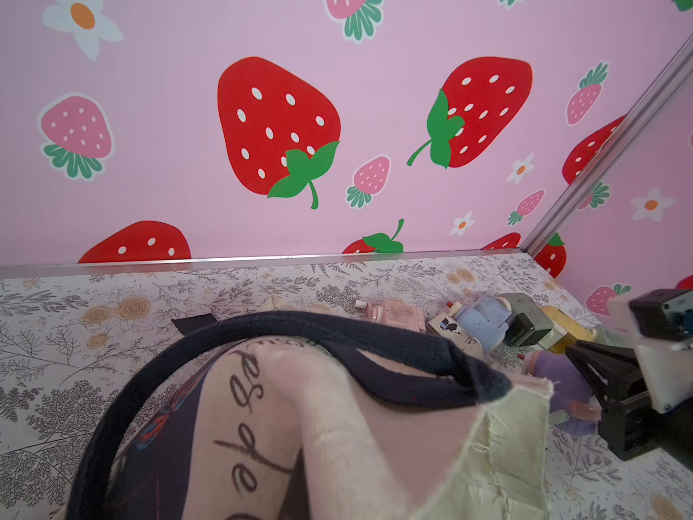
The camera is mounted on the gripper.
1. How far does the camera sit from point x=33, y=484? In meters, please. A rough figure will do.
about 0.23 meters
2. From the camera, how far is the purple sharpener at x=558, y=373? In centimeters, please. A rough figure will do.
about 33 centimeters
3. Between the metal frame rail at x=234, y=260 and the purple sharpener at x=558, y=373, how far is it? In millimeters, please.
about 465 millimeters
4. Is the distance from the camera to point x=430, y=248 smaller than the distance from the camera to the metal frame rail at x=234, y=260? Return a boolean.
false
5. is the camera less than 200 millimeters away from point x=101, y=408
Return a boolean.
false
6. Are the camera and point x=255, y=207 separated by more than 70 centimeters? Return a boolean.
false
